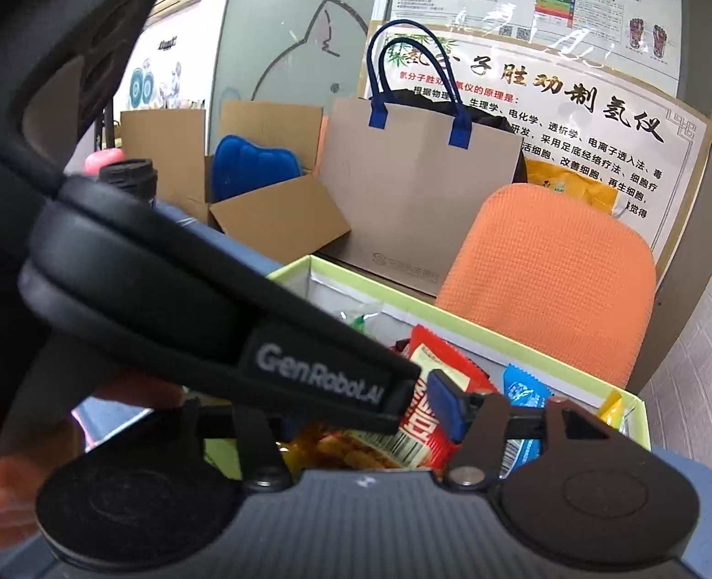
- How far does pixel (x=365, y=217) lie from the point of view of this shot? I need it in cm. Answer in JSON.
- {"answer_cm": 73.9}
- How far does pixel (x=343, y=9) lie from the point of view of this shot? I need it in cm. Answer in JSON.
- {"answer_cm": 83.7}
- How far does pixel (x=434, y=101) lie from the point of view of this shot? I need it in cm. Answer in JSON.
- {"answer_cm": 80.3}
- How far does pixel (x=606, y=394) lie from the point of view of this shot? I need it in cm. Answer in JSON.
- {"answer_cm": 17.7}
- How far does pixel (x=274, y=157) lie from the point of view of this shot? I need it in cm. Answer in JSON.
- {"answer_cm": 74.7}
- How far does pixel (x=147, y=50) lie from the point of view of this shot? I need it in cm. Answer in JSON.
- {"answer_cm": 150.7}
